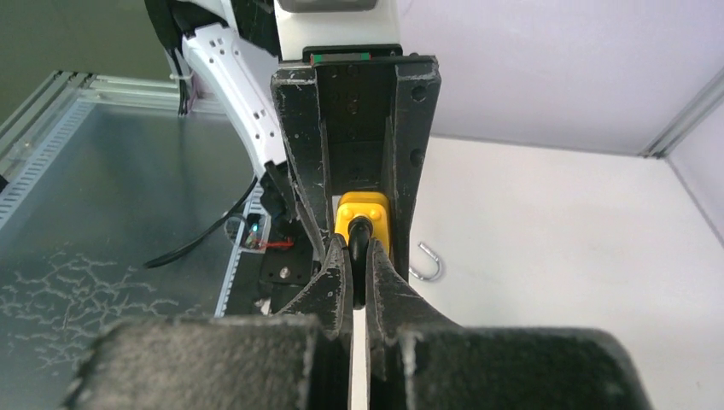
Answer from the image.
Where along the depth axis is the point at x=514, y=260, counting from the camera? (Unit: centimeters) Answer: The point at x=514, y=260 sits about 58 cm away.
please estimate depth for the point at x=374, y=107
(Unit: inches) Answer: Around 7 in.
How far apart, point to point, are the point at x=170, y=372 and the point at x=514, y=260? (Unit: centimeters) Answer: roughly 61 cm
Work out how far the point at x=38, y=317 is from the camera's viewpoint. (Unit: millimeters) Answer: I'd estimate 457 mm.
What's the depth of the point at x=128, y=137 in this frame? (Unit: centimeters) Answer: Roughly 66 cm from the viewpoint.
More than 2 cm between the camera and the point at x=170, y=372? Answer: yep
